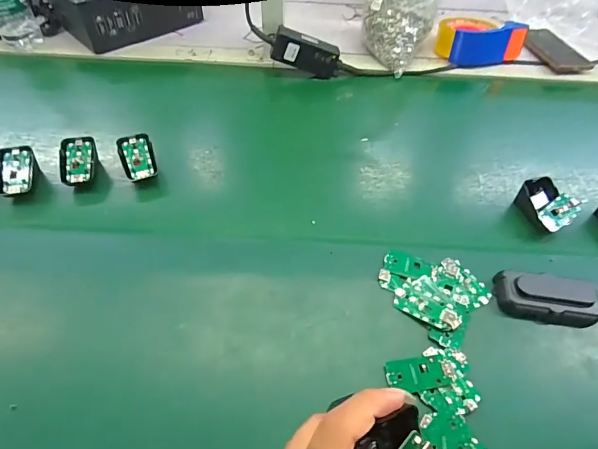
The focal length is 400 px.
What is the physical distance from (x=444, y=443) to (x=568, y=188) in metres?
0.430

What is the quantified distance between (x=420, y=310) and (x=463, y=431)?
4.68 inches

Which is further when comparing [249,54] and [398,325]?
[249,54]

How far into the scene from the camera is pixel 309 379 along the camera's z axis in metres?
0.395

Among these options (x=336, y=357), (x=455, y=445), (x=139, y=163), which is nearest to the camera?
(x=455, y=445)

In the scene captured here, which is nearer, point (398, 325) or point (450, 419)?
point (450, 419)

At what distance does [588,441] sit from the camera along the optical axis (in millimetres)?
647

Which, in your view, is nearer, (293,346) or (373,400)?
(373,400)

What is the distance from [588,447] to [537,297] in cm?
41.5

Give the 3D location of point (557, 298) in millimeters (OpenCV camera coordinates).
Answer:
(283, 81, 435)

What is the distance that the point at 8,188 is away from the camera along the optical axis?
50.6 cm

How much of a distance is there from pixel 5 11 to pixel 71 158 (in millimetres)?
378

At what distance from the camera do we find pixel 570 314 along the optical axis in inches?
16.95

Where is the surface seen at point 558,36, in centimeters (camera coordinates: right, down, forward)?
(55.1, -40.0, 84.3)

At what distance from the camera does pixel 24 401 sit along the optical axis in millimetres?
372

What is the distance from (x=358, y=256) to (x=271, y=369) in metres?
0.163

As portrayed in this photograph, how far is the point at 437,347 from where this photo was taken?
413 millimetres

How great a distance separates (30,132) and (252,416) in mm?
546

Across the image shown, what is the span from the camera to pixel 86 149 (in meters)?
0.544

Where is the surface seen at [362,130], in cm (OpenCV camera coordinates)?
(12.5, -18.4, 77.8)

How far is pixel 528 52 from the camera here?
0.822 m

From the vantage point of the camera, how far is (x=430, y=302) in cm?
43.3

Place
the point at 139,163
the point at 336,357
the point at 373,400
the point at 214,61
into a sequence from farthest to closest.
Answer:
the point at 214,61
the point at 139,163
the point at 336,357
the point at 373,400
